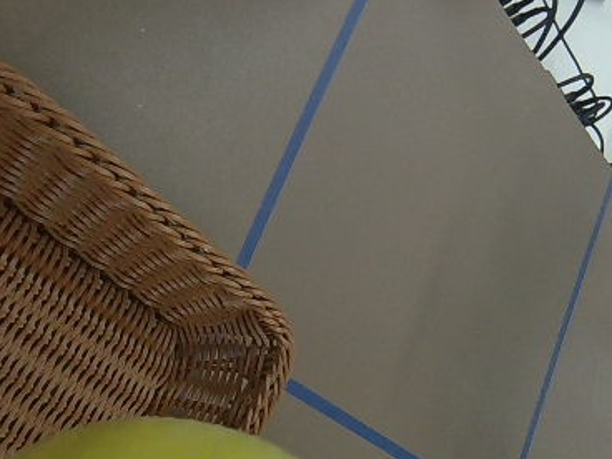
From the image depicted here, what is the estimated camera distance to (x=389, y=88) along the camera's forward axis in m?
0.607

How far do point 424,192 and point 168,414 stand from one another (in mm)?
295

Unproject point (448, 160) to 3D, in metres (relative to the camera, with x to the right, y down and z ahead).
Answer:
(0.120, -0.058, 0.655)

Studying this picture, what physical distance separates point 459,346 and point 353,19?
0.287m

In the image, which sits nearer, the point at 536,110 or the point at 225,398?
the point at 225,398

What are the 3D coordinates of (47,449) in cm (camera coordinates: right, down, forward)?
(-4.5, 3.8, 13.2)

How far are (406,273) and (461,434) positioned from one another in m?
0.163

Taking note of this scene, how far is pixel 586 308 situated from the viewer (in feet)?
2.671

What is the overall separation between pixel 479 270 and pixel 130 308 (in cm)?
35.3

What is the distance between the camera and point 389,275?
1.986ft

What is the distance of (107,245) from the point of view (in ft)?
1.361

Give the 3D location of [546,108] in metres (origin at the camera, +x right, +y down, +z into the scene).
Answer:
(0.234, -0.117, 0.760)

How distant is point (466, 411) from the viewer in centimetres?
67.1

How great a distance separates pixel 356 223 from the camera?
22.84 inches

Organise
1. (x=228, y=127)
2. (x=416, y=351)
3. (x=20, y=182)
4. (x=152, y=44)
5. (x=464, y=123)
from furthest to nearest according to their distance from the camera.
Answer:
(x=464, y=123) > (x=416, y=351) > (x=228, y=127) > (x=152, y=44) > (x=20, y=182)

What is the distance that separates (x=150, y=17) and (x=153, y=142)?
0.072 m

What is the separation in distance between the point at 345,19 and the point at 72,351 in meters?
0.310

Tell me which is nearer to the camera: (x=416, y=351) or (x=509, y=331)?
(x=416, y=351)

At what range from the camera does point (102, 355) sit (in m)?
0.430

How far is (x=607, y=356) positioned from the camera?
84.7 cm

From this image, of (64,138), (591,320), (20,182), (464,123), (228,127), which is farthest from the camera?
(591,320)

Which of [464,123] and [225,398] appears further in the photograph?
[464,123]

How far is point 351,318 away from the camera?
0.576 metres
